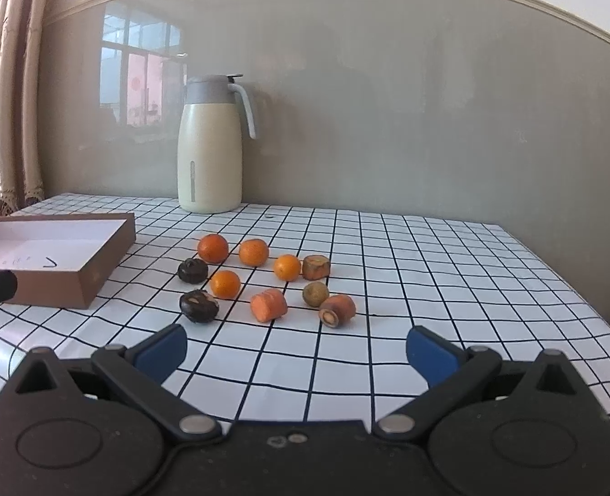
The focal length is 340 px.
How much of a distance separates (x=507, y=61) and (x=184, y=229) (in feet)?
2.526

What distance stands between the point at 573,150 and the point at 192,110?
2.883 ft

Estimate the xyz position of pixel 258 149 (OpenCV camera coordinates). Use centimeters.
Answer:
(-10.1, -21.5, 71.6)

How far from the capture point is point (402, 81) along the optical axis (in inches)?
24.85

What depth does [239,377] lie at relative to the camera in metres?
0.255

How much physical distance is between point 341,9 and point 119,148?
2.067 ft

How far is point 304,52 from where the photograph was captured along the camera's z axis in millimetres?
634

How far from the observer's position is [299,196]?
2.432 ft

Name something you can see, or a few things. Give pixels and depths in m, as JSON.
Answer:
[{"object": "open brown box", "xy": [43, 252], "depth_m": 0.425}, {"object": "greenish fruit", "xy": [316, 293], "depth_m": 0.356}, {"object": "cream thermos jug", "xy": [211, 148], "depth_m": 0.612}, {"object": "checked tablecloth", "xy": [397, 257], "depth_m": 0.508}]

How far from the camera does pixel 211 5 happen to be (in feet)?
2.002

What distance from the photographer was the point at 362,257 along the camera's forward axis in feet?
1.645

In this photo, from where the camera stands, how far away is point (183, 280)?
0.394 metres

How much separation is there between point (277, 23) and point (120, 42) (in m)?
0.417

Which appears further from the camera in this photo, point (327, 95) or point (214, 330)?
point (327, 95)

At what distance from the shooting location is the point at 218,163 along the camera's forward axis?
2.057ft

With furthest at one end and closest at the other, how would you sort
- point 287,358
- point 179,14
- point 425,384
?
point 179,14
point 287,358
point 425,384

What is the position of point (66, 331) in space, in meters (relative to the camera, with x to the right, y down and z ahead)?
(-0.241, 0.085, 0.274)
